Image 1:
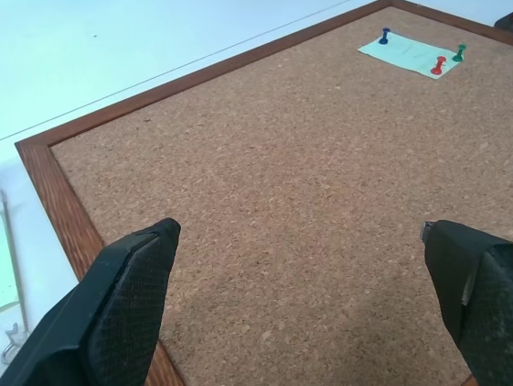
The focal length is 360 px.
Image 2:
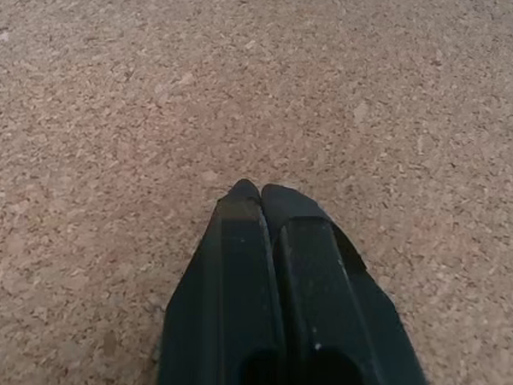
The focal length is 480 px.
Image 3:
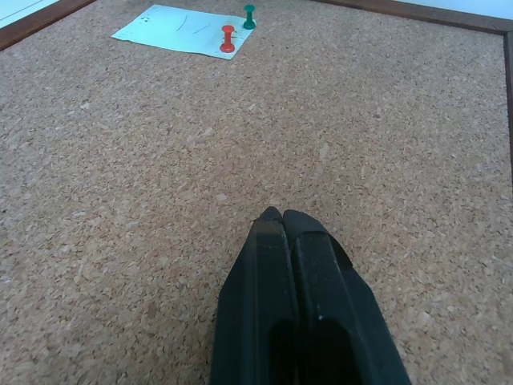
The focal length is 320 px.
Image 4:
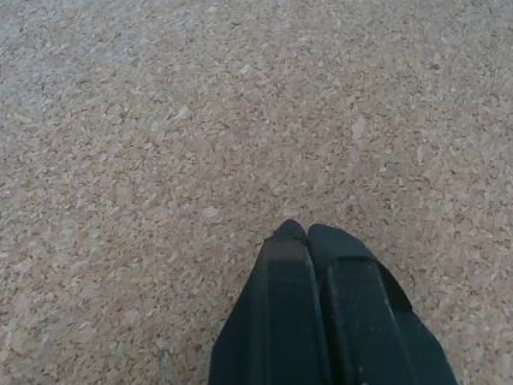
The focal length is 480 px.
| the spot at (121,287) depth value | 10.2 cm |
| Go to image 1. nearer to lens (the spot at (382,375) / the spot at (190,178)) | the spot at (382,375) |
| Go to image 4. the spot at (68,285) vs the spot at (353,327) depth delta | 4.0 cm |
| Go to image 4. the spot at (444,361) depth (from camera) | 6.6 cm |
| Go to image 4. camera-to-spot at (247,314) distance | 7.3 cm |
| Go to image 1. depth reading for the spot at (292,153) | 22.5 cm |
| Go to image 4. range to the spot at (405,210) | 11.0 cm |
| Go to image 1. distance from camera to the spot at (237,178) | 21.3 cm |
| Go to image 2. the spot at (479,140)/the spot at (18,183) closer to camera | the spot at (18,183) |
